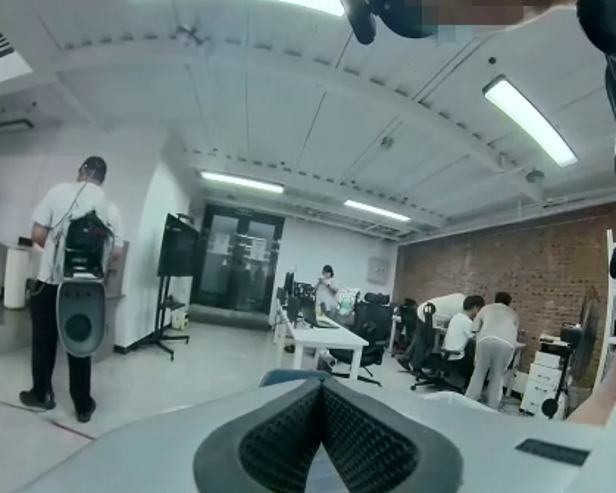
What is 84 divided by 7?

It's 12.

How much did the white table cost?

Can't tell from the photo.

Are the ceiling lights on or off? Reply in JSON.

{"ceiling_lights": "on"}

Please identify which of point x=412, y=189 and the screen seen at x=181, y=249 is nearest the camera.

The screen seen at x=181, y=249 is the nearer one.

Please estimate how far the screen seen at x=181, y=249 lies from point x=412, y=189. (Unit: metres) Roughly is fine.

Straight line: 3.4 m.

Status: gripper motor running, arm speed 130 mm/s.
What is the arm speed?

The arm speed is 130 mm/s.

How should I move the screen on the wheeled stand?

Push slowly, holding the stand steady.

